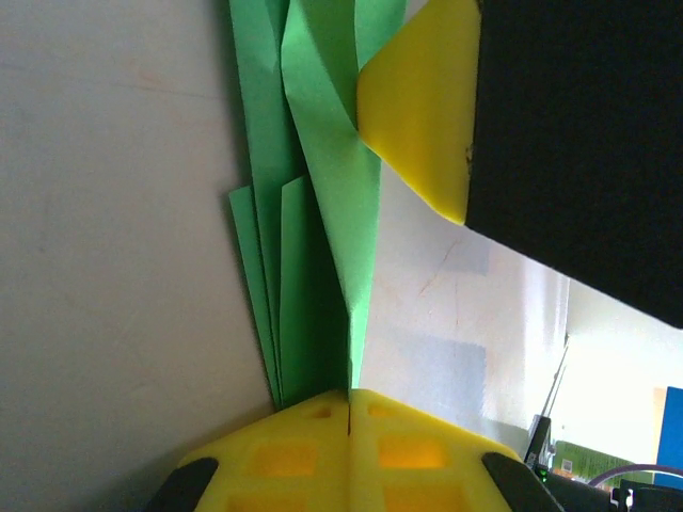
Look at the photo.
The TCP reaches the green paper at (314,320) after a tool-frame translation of one centimetre to the left, two centimetres up and zero centimetres forward.
